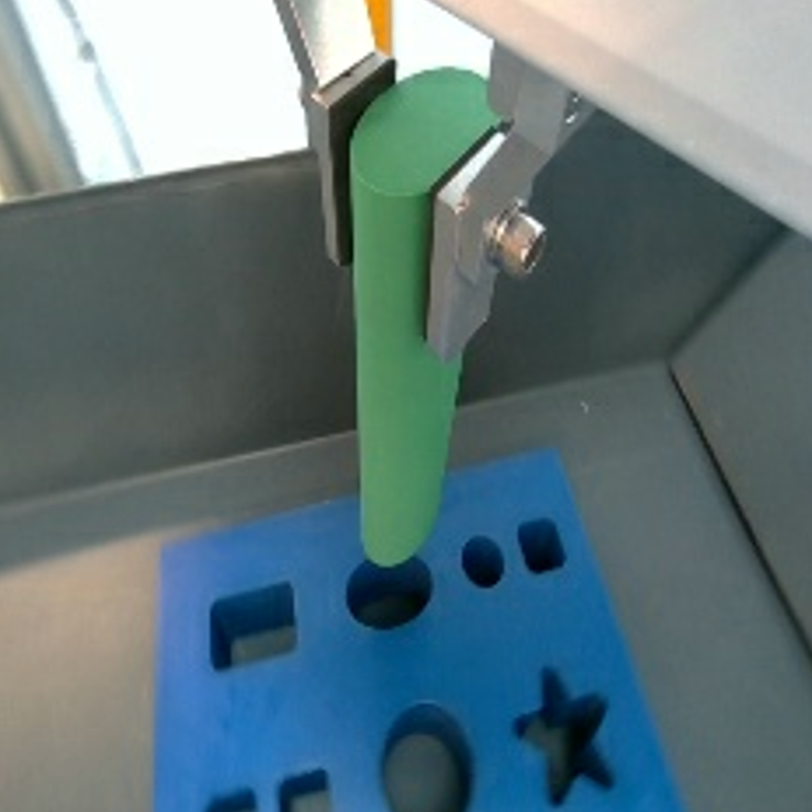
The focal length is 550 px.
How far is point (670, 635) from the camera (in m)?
0.322
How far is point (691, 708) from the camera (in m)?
0.303
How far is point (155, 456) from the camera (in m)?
0.367
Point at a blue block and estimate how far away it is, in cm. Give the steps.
Pixel: (288, 663)
Endpoints: (159, 645), (621, 645)
Span in pixels = 621 − 159 = 462 px
Real span ≈ 23.1 cm
Distance = focal length × real span ÷ span in pixels = 550 × 23.1 ÷ 462 = 27.5 cm
